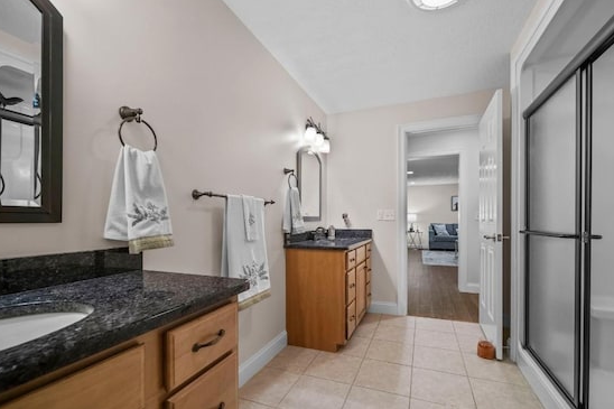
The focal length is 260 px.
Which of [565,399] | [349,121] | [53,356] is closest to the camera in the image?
[53,356]

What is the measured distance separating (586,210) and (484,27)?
1.33 metres

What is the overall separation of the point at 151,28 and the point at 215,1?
540 mm

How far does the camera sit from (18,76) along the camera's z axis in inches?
33.4

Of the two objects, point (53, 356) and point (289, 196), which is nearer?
point (53, 356)

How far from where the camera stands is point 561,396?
1216 millimetres

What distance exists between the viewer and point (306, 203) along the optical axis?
2.61 metres

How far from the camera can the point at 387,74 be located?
2311 mm

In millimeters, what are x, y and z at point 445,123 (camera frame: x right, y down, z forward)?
(1449, -831, 2666)

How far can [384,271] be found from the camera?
9.30 ft

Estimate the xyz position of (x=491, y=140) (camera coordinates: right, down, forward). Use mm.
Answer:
(1449, -495, 1978)

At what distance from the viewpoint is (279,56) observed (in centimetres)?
213

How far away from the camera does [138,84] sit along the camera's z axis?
117 centimetres

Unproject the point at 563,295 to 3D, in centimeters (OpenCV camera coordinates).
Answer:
(158, 56, 150)

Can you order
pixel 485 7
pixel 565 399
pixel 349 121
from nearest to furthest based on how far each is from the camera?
pixel 565 399 → pixel 485 7 → pixel 349 121

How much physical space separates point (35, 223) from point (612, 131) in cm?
274

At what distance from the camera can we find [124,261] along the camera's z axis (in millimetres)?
1064

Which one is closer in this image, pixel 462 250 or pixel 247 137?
pixel 247 137

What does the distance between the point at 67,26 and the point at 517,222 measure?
2.50m

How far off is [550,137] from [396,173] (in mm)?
1332

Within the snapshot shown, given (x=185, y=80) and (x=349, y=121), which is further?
(x=349, y=121)

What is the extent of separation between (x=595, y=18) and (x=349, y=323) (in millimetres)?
2528

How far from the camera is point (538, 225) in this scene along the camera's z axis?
1670 mm
